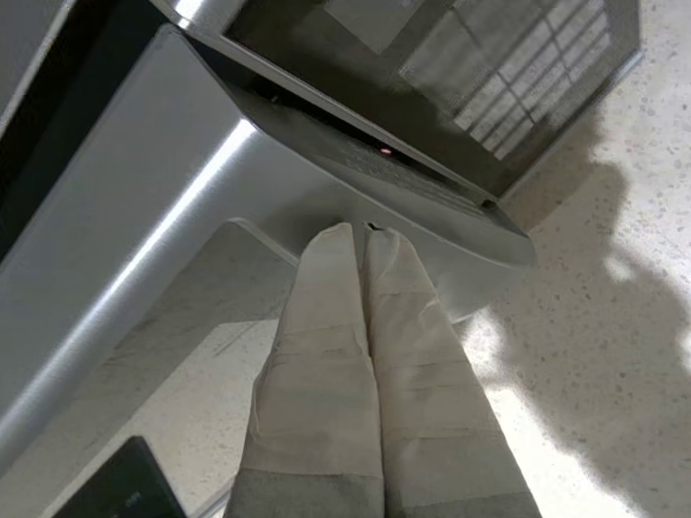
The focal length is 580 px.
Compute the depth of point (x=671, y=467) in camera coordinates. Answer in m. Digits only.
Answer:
0.319
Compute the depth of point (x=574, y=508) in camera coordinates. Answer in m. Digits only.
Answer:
0.336
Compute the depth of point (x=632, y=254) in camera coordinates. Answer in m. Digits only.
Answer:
0.332
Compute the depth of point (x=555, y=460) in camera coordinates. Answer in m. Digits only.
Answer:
0.343
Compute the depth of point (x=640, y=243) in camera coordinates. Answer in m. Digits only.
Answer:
0.331
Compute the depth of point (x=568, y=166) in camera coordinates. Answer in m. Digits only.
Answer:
0.348
